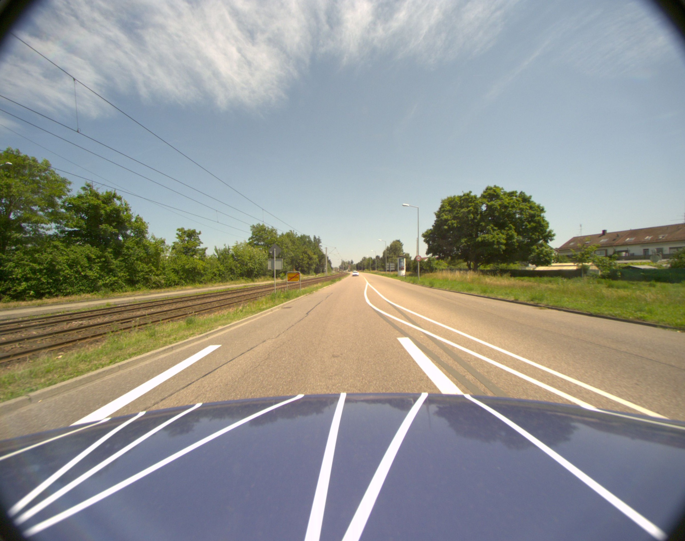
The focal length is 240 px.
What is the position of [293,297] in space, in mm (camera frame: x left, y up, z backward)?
(3087, -1468, -14701)

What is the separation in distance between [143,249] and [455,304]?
25774 millimetres

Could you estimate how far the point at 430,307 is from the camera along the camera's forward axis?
10549mm

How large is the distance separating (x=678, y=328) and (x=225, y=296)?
20.7 meters

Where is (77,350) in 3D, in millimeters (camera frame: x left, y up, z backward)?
(6526, -1882, -5891)

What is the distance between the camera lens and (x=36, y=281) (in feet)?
47.6

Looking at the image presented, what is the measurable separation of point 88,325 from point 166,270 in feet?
55.5

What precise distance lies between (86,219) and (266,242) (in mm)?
31395

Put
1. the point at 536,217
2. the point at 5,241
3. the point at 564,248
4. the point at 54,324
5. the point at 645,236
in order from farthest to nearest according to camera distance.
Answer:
the point at 564,248 → the point at 645,236 → the point at 536,217 → the point at 5,241 → the point at 54,324

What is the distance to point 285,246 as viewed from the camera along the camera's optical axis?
51945 mm

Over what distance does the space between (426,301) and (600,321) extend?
20.3 ft

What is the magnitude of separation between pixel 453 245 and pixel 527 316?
1357 inches

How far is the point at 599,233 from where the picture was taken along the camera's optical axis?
61.0 metres

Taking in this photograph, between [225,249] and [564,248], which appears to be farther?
[564,248]

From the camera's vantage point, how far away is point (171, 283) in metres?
24.7

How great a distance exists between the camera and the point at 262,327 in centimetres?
759

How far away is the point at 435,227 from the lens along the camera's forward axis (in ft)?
133

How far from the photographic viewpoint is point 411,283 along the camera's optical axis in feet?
83.7

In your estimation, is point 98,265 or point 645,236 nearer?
point 98,265

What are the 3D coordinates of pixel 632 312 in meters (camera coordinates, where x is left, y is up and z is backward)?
(-9.25, -1.25, -7.71)

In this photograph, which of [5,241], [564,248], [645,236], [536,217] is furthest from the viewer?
[564,248]

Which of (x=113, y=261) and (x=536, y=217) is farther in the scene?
(x=536, y=217)

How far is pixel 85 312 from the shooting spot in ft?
36.6
